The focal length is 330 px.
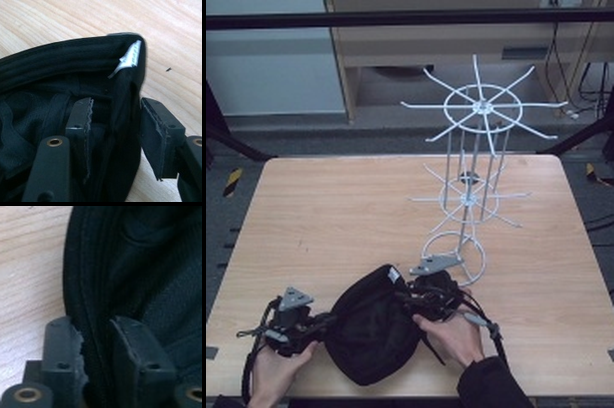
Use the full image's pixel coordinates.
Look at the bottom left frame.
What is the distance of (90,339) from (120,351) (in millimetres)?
11

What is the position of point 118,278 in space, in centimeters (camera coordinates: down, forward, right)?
(-1.1, 13.2, 0.7)

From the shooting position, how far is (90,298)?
0.327 ft

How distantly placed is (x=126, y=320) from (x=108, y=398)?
2.4cm

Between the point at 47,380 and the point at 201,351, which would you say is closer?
the point at 47,380

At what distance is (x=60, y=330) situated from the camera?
0.302ft

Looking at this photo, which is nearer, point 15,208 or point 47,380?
point 47,380

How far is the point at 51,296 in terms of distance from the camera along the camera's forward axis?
0.143 m

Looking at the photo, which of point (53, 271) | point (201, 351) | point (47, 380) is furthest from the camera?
point (53, 271)

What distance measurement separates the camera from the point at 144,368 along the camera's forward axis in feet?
0.246

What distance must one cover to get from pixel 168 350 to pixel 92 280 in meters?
0.034

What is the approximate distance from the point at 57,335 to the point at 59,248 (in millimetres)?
76

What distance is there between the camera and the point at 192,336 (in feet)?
0.371

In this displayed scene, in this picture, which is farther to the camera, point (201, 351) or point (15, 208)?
point (15, 208)

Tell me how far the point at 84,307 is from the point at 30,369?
2.6 cm

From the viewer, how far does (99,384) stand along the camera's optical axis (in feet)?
0.300

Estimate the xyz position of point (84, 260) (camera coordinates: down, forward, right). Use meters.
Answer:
(-0.014, 0.100, -0.005)

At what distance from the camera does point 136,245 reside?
141 mm

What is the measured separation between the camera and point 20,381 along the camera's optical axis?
0.403ft

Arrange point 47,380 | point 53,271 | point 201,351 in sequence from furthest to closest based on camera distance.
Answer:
point 53,271 → point 201,351 → point 47,380

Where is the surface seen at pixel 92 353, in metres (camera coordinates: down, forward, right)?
(0.014, 0.094, -0.003)

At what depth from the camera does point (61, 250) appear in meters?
0.156

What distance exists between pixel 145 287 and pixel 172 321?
0.056ft
